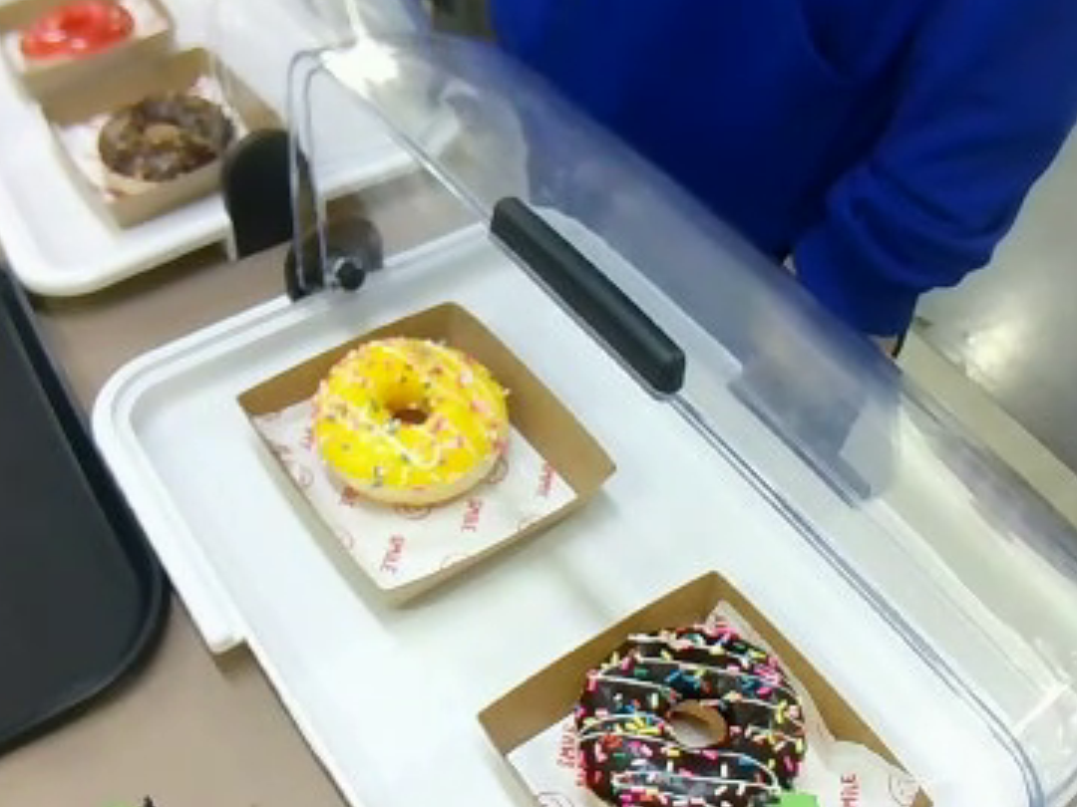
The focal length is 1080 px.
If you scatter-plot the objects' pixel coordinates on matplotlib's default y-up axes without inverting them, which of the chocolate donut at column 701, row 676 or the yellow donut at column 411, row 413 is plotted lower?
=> the yellow donut
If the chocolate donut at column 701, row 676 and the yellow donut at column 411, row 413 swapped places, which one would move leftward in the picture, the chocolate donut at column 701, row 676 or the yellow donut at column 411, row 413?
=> the chocolate donut
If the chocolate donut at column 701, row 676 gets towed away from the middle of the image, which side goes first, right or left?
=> right
